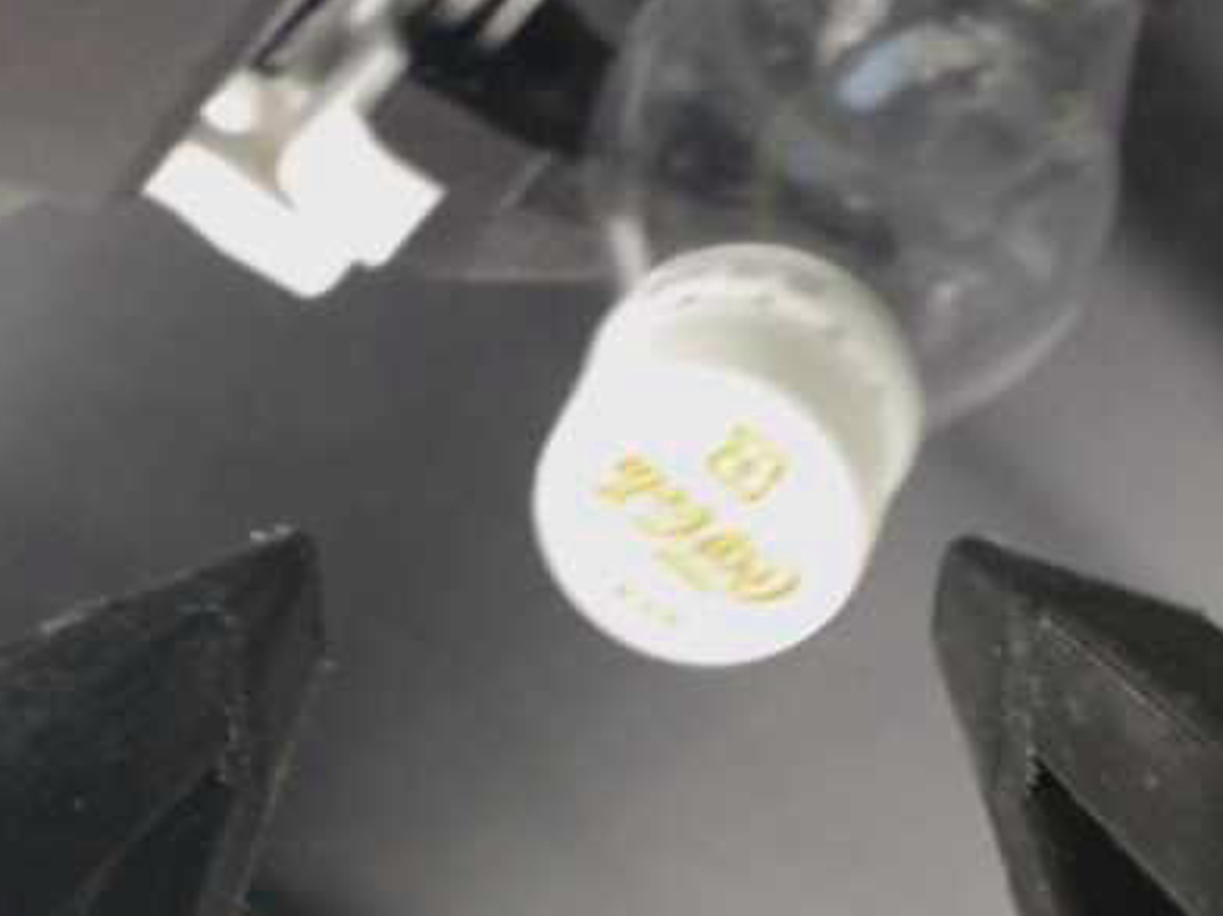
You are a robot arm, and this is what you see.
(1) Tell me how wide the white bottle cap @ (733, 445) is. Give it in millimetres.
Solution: 31 mm
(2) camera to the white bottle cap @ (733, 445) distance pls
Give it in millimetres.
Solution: 182 mm
